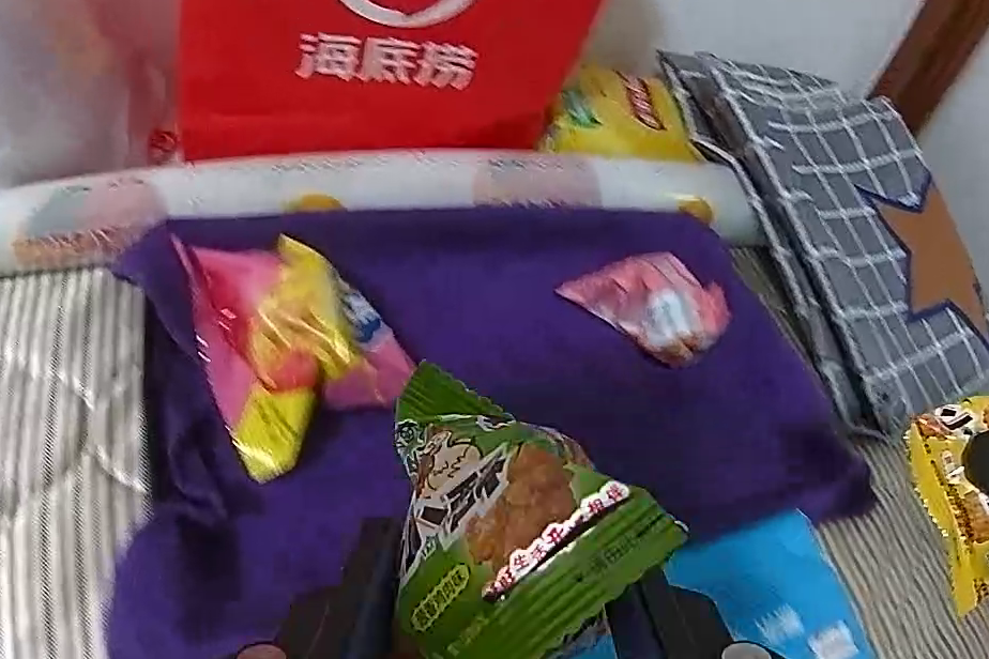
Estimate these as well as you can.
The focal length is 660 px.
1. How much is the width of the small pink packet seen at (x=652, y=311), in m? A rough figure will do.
approximately 0.05 meters
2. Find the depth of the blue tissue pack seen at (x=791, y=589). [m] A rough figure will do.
approximately 0.23 meters
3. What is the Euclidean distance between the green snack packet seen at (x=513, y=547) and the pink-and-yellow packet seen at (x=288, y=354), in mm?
approximately 171 millimeters
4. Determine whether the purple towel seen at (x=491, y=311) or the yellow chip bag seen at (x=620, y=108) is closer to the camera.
the purple towel
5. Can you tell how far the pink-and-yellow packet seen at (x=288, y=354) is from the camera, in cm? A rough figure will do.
approximately 24 centimeters
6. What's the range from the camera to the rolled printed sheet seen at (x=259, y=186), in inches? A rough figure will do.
approximately 12 inches
